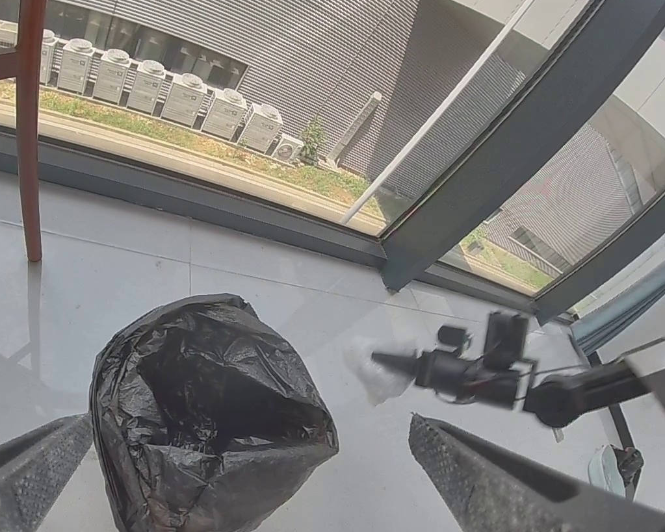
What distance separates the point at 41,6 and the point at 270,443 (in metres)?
0.495

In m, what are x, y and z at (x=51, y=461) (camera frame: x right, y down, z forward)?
(-0.068, 0.053, 0.060)

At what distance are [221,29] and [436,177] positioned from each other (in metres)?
0.716

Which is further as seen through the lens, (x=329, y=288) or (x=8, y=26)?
(x=329, y=288)

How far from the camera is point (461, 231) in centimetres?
96.7

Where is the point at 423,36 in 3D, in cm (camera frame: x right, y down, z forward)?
(21.9, -48.1, 65.2)

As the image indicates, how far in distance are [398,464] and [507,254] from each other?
43.67 inches

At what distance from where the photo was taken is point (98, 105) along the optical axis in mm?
537

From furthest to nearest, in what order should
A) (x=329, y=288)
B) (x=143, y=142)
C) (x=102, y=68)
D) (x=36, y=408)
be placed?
(x=329, y=288) > (x=143, y=142) > (x=102, y=68) > (x=36, y=408)

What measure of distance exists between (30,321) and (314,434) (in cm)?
46.4

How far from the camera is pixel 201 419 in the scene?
38.3cm

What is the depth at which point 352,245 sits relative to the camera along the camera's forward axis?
102.6cm

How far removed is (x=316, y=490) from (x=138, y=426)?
44.5cm

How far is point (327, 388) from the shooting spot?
0.722 metres

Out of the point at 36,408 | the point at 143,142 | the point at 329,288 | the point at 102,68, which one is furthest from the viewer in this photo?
the point at 329,288

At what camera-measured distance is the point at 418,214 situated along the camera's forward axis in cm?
105.6

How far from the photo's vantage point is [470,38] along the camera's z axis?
26.73 inches

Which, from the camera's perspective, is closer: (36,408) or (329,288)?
(36,408)

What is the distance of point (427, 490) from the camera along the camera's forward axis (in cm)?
72.6

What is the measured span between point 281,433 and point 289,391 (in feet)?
0.184

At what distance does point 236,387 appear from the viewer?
1.194 ft

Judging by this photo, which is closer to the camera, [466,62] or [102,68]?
[102,68]

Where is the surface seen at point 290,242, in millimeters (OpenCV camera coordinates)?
(-113, -63, 918)
